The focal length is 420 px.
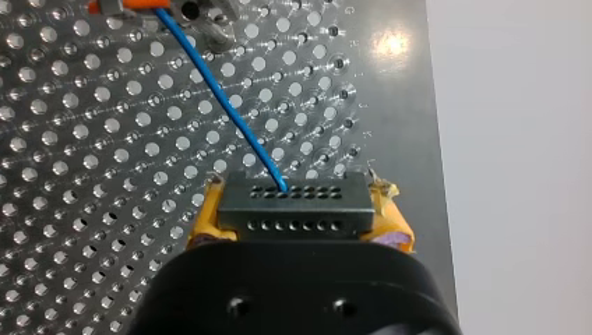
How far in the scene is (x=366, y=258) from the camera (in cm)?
8.5

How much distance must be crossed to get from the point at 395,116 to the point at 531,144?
127mm

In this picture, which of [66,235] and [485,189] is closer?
[66,235]

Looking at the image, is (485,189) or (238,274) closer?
(238,274)

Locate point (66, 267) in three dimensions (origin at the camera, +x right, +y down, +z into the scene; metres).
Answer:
(-0.160, 0.061, 0.292)

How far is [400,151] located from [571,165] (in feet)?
0.526

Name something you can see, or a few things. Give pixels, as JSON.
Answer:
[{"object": "black connector", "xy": [293, 201]}, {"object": "blue cable", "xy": [224, 102]}]

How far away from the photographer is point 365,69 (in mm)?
303

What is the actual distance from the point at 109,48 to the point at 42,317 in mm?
194

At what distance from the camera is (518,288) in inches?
15.04

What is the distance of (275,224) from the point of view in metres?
0.121

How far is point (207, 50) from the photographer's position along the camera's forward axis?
0.271 metres

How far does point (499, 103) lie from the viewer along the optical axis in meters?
0.337

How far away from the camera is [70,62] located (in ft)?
0.843

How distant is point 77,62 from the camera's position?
257 millimetres

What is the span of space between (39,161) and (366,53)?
0.753ft

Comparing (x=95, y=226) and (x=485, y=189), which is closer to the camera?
(x=95, y=226)

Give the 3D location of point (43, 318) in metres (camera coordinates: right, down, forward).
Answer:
(-0.180, 0.099, 0.299)
